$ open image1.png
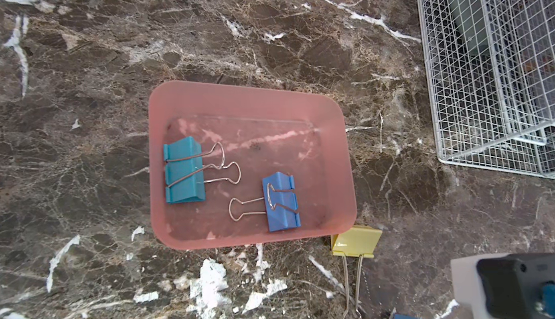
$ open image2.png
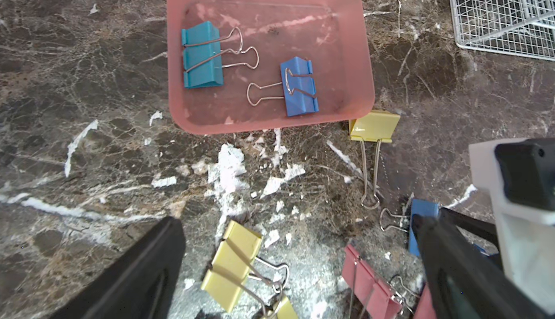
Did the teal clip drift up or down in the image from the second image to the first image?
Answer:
down
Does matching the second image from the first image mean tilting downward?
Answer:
yes
